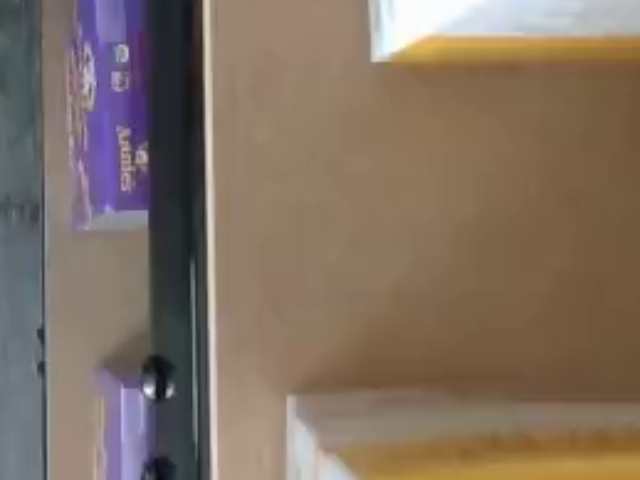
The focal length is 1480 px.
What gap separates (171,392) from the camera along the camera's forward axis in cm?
30.0

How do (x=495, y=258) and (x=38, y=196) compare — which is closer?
(x=495, y=258)

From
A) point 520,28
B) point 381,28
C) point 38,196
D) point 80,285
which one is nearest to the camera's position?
point 520,28

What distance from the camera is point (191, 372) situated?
0.292 metres

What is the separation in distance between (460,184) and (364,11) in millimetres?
35

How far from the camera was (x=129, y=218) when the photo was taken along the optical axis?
2.631ft

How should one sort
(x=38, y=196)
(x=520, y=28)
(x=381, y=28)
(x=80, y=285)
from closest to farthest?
1. (x=520, y=28)
2. (x=381, y=28)
3. (x=80, y=285)
4. (x=38, y=196)

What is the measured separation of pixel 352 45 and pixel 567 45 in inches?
1.49

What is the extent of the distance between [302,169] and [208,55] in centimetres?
2.6

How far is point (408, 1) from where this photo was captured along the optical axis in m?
0.239

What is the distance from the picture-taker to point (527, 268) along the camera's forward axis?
266 mm

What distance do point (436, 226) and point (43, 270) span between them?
2.412ft

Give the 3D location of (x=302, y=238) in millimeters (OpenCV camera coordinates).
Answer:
(-3, 0, 259)

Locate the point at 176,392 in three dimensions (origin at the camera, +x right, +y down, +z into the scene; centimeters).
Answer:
(-2.9, 3.0, 29.9)

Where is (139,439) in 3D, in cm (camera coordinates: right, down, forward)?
(-8.4, 9.2, 69.7)

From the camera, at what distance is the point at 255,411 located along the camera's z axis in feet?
0.840

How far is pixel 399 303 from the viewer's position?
261 millimetres

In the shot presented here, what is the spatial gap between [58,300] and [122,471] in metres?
0.219

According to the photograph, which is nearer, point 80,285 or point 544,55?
point 544,55

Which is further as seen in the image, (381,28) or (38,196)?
(38,196)

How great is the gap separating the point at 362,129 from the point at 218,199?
0.093 ft

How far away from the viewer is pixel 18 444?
96.3cm

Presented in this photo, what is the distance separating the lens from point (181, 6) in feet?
0.956
